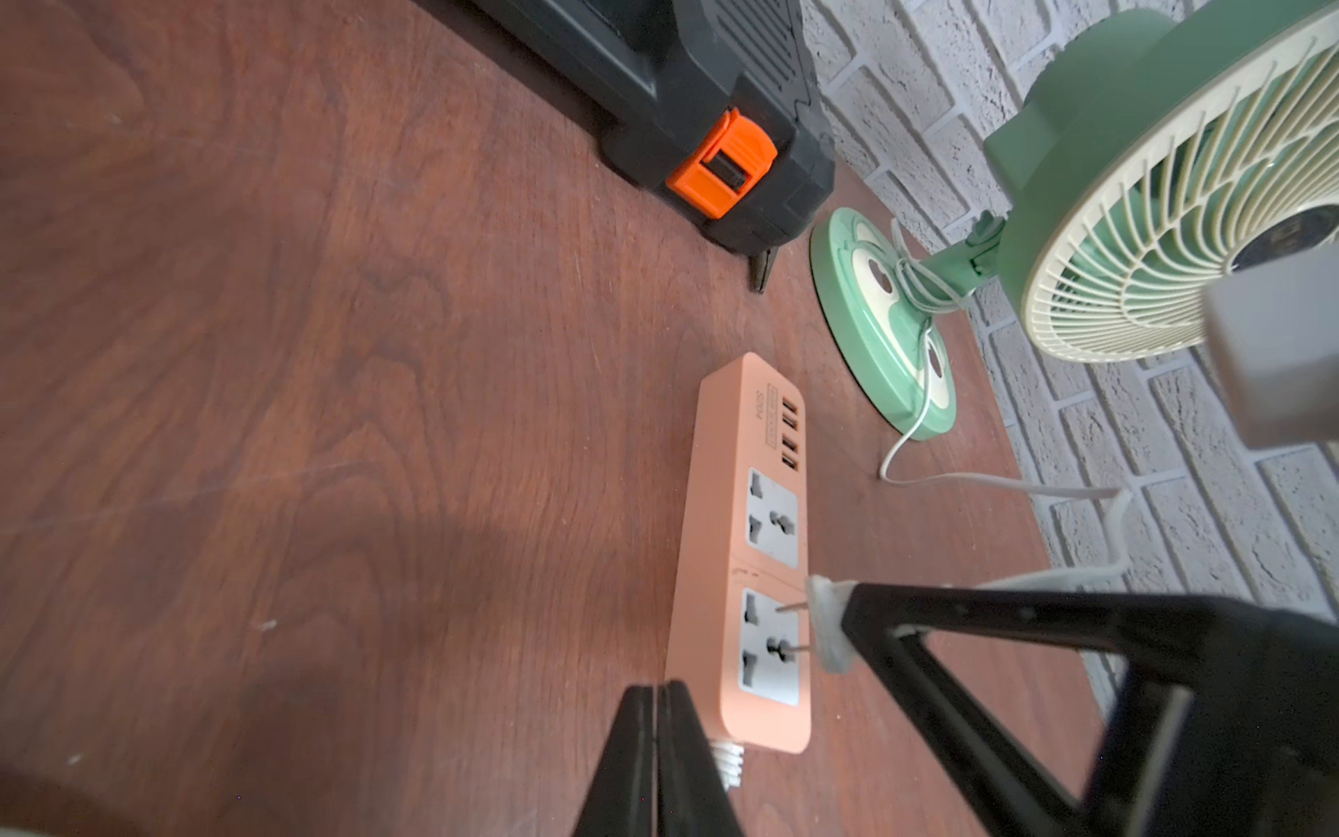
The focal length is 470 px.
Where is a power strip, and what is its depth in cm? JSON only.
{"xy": [741, 667], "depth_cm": 15.8}
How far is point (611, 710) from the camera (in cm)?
15.5
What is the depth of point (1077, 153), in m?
0.258
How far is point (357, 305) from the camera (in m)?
0.144
